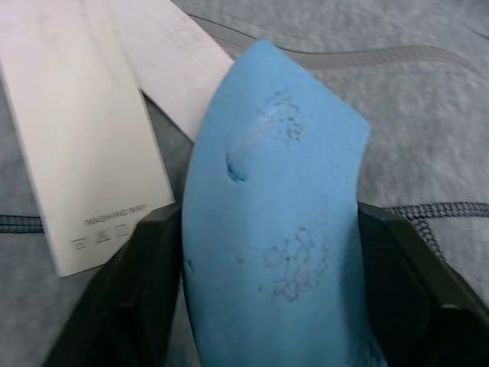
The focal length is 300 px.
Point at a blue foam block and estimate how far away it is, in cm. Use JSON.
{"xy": [273, 271], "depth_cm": 7.1}
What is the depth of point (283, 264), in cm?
7.2
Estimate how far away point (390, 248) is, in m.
0.072
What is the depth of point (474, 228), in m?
0.114
